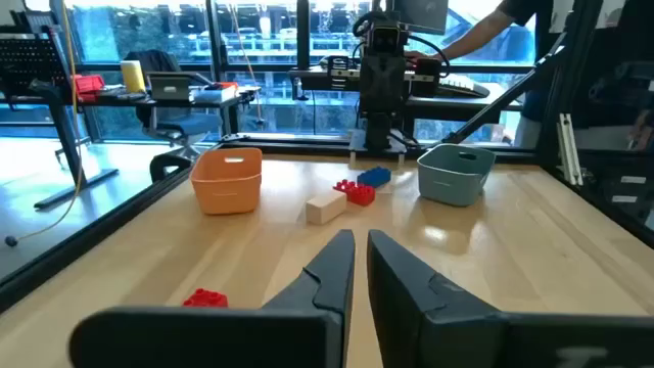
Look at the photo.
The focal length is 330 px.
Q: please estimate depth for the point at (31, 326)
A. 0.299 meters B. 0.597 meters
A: A.
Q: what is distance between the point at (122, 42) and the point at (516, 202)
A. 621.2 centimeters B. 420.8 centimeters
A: B.
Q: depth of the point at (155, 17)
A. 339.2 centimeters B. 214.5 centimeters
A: A.
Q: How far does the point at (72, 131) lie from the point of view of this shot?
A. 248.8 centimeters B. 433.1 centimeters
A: A.
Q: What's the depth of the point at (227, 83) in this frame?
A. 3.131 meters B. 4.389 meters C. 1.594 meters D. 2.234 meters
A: D.
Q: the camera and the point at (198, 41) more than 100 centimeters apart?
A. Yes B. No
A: A.
